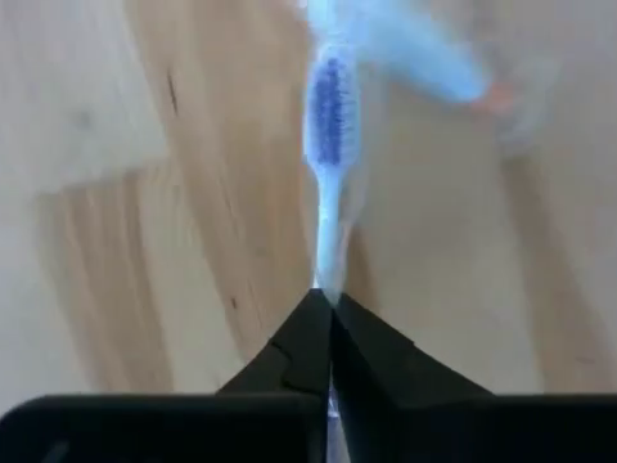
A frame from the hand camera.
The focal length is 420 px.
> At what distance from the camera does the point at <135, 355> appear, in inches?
~4.5 inches
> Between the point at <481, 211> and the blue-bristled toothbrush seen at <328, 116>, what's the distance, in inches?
~2.0 inches
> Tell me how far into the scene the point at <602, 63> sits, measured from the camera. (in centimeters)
~12.0 centimeters
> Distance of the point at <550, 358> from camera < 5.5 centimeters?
no
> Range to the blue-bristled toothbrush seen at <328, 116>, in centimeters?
~11.2 centimeters
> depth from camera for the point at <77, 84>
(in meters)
~0.104 meters
